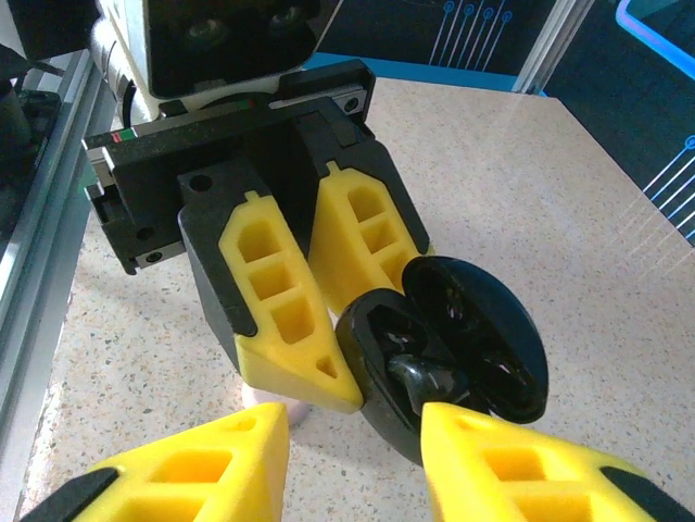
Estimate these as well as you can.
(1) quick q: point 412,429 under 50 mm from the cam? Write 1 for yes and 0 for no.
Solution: 0
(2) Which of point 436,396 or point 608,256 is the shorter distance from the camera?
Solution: Point 436,396.
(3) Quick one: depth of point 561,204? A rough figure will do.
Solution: Around 547 mm.
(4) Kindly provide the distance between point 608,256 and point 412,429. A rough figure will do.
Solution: Around 496 mm.
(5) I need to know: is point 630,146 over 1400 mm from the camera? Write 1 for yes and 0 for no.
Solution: 0
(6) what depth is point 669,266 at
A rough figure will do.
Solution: Around 510 mm.
